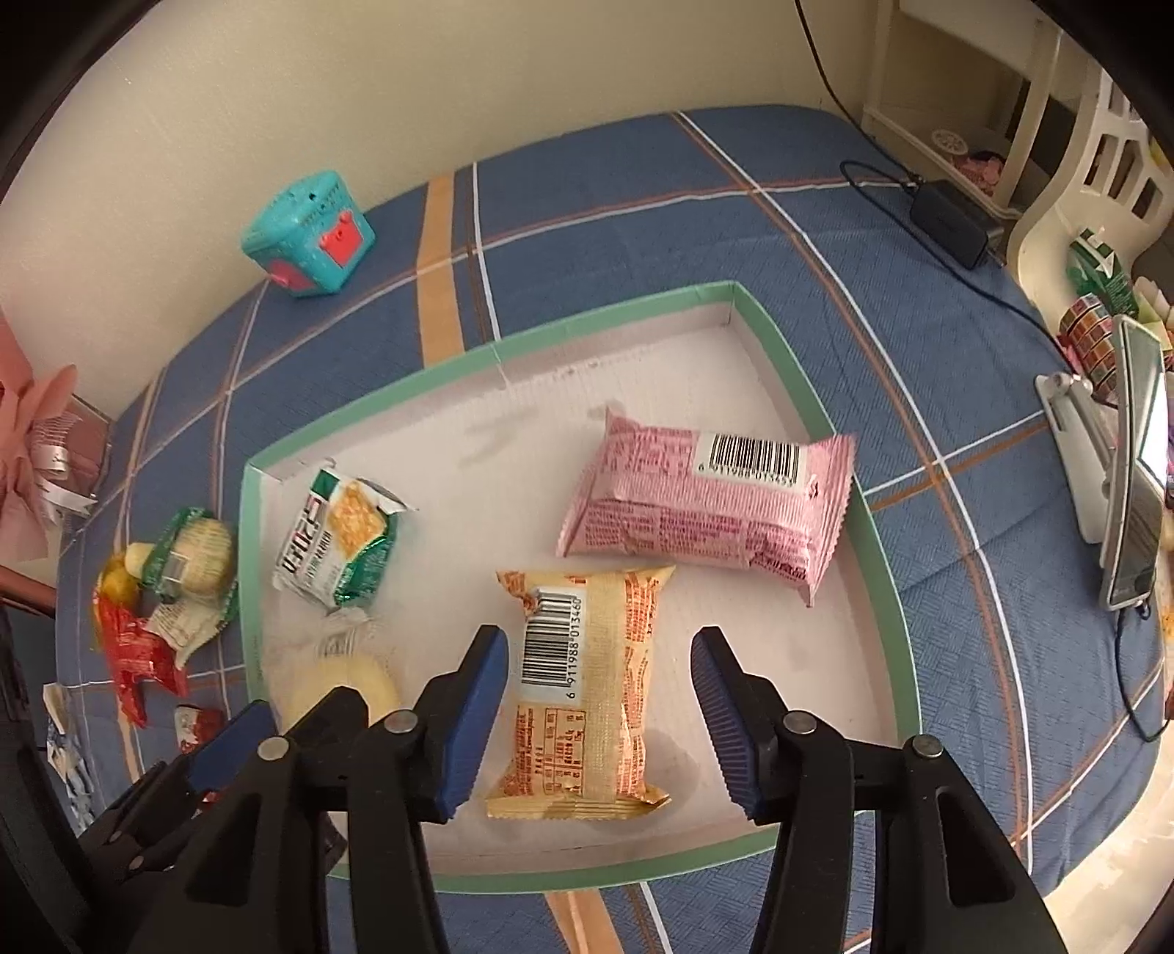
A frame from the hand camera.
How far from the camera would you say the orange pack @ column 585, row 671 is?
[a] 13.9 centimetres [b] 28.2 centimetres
[a] 13.9 centimetres
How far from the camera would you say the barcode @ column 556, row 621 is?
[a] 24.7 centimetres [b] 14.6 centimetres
[b] 14.6 centimetres
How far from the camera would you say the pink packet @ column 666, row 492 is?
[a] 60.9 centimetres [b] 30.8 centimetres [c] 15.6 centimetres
[c] 15.6 centimetres
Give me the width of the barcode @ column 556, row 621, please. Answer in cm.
1.8 centimetres
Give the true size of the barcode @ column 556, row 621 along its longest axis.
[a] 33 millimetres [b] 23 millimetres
[a] 33 millimetres
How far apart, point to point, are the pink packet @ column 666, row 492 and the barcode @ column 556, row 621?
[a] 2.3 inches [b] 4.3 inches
[a] 2.3 inches
